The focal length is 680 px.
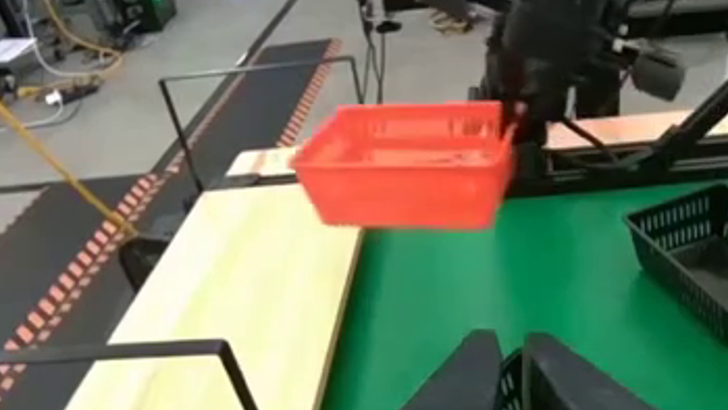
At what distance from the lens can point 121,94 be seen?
13.035ft

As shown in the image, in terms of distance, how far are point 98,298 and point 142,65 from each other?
2439mm

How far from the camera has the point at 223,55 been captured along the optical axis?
4.288 meters

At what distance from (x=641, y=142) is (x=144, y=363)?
0.588 meters

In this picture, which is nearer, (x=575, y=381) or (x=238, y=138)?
(x=575, y=381)

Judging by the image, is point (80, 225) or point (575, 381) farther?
point (80, 225)

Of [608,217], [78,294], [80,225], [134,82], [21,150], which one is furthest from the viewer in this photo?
[134,82]

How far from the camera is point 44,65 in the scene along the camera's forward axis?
14.778ft

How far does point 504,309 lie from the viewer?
59.0cm

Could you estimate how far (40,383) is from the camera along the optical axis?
1.899m

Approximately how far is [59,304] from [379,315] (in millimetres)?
1923

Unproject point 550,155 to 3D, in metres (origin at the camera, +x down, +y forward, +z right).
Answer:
(-0.058, 0.765, 0.216)

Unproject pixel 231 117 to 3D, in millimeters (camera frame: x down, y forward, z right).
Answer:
(-422, 3448, -631)

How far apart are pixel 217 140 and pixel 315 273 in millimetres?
2710

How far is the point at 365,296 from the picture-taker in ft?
2.132

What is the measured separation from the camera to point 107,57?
459.1 centimetres

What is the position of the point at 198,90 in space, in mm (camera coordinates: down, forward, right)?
(-613, 3848, -879)

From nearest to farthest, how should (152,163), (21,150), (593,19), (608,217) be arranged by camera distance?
1. (593,19)
2. (608,217)
3. (152,163)
4. (21,150)

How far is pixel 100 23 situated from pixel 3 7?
0.562 metres

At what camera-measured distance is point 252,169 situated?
904mm

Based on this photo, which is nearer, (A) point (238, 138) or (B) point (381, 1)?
(B) point (381, 1)

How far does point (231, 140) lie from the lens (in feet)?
10.513

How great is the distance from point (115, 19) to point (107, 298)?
127.77 inches
